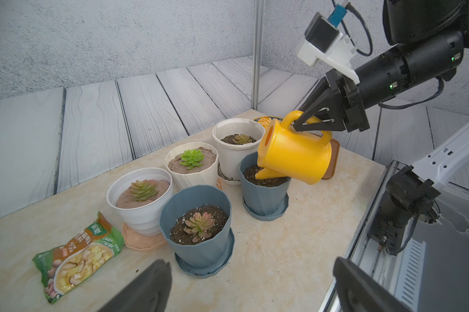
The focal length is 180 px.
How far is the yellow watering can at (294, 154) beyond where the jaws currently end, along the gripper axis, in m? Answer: 0.230 metres
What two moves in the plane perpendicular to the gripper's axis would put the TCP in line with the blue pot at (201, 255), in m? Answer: 0.084 metres left / 0.200 metres down
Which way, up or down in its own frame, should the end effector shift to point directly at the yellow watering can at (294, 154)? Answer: down
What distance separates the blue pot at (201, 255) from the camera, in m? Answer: 0.326 metres
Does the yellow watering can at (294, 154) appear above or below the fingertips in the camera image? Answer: above
